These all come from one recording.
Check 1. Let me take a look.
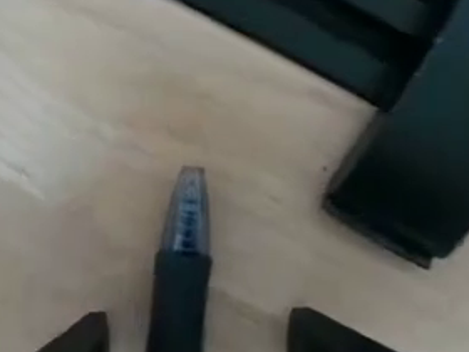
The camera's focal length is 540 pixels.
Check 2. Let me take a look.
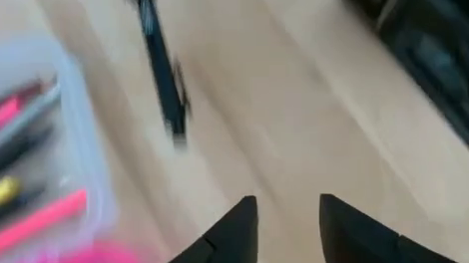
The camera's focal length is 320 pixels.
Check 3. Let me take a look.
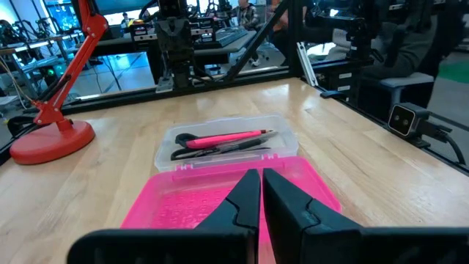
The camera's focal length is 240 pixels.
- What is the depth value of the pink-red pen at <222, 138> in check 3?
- 40.7 centimeters
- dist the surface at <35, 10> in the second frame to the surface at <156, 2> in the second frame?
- 9.5 centimeters
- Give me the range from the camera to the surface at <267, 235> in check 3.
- 26.3 centimeters
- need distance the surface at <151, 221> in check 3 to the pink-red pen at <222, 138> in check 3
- 17.2 centimeters
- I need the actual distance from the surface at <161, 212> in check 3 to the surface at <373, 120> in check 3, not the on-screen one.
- 42.8 centimeters
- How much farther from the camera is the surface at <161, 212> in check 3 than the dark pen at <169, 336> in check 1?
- 22.0 centimeters
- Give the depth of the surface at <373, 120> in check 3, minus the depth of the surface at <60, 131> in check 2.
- 25.2 centimeters
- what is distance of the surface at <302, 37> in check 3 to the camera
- 74.3 centimeters
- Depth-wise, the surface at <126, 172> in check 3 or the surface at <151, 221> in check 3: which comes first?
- the surface at <151, 221> in check 3
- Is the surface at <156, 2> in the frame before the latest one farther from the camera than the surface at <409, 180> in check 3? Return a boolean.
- false
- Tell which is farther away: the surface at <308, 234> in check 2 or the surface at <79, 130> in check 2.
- the surface at <79, 130> in check 2
